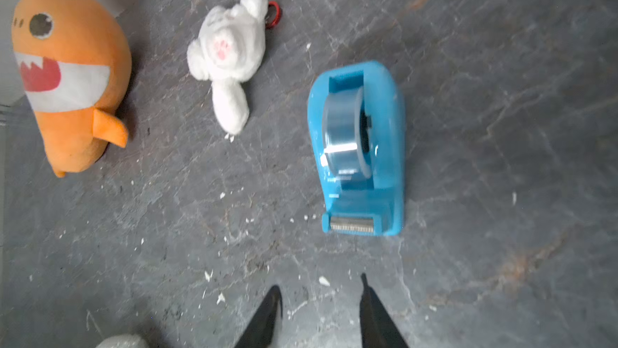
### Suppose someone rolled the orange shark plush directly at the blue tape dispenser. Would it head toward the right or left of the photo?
right

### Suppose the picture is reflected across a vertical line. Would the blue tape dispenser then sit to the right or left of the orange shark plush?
left

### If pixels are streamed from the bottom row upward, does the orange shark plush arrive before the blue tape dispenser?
no

